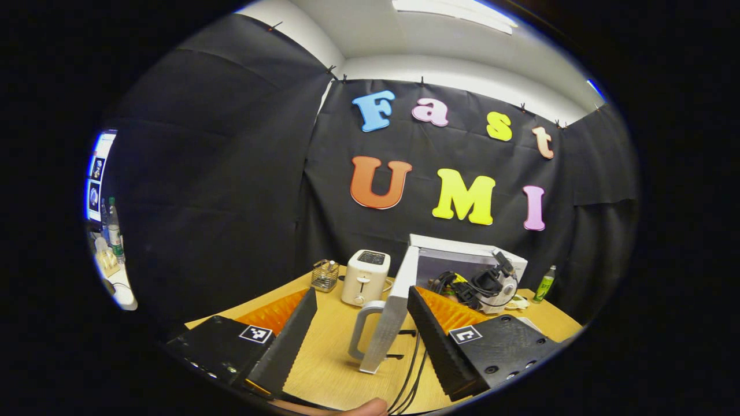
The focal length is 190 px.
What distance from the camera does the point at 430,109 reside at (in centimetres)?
90.7

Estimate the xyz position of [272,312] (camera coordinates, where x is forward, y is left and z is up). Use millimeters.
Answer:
(91, 61, -74)

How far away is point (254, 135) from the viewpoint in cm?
62.7

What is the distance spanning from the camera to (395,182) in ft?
3.05

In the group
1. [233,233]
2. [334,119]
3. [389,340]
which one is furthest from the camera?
[334,119]

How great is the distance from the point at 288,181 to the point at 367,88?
0.84 m

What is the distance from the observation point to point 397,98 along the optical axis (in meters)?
0.94

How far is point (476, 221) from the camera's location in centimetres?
83.9

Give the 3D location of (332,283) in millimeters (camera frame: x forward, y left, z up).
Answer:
(575, 116, -277)

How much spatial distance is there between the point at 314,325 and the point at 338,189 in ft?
2.38

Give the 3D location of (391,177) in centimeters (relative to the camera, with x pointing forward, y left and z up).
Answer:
(93.4, -12.4, 20.3)

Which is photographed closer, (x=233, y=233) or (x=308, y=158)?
(x=233, y=233)

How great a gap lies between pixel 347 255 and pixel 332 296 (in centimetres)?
40.2

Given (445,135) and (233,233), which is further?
(445,135)

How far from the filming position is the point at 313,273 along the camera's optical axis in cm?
58.0

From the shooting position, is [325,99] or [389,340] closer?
[389,340]

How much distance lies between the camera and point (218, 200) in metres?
0.55

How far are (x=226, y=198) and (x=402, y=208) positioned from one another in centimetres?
81.2

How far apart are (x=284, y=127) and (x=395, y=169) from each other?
24.14 inches

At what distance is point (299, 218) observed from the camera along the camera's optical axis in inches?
37.69

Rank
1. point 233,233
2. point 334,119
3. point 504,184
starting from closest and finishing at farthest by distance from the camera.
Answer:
1. point 233,233
2. point 504,184
3. point 334,119

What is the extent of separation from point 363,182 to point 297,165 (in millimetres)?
362

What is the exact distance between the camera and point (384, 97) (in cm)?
94.8
